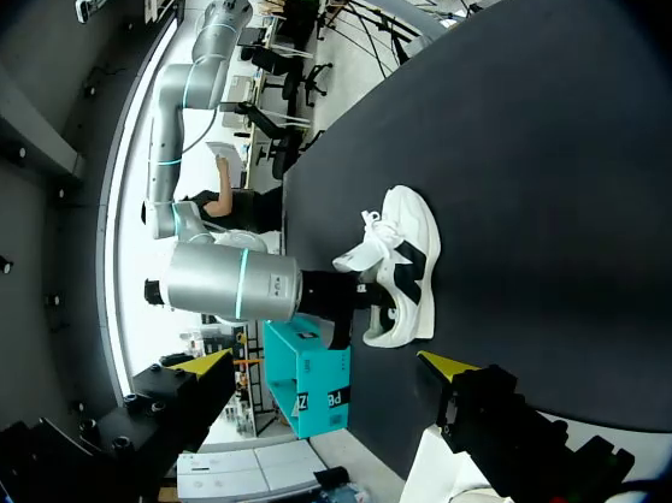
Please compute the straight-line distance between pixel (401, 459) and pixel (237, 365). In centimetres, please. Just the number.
284
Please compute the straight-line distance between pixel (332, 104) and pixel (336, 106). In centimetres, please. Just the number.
13
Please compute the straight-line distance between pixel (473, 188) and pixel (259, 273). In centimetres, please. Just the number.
34
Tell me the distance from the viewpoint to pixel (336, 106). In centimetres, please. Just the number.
246
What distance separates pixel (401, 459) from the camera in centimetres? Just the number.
43
